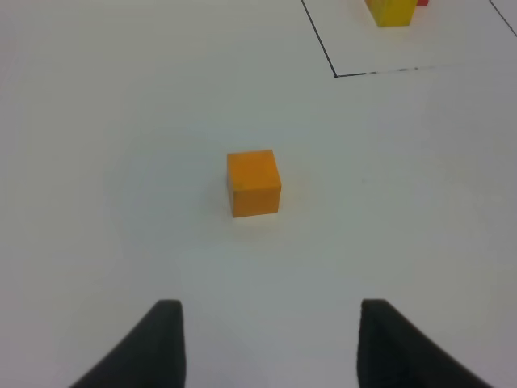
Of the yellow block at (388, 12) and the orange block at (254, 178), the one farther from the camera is the yellow block.
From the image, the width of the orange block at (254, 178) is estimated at 4.2 centimetres.
